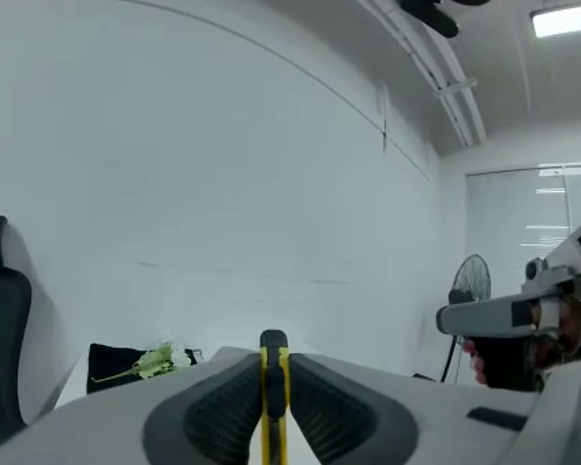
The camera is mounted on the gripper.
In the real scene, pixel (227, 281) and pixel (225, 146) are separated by 50.5 cm, point to point.
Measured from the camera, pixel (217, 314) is 68.3 cm away.
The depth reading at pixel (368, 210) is 121.7 cm.
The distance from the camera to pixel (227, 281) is 71.2 cm.
